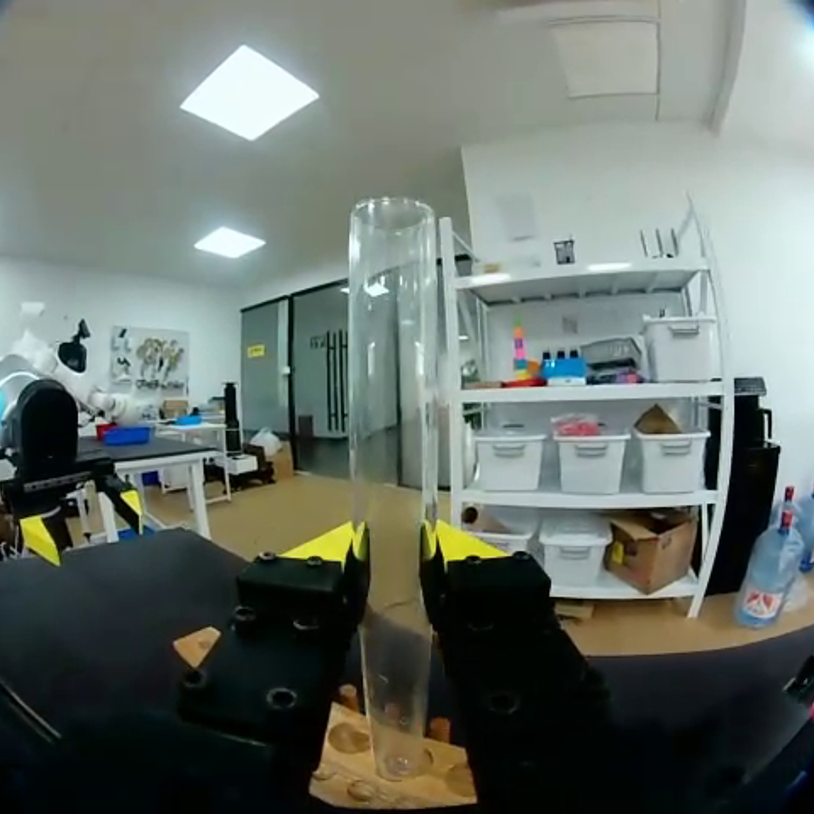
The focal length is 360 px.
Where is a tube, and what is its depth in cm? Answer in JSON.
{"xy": [392, 229], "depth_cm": 9.8}
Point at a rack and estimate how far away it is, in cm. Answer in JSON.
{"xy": [684, 284], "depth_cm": 122.4}
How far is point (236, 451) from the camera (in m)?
3.666
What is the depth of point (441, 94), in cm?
151.8
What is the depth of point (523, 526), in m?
1.438
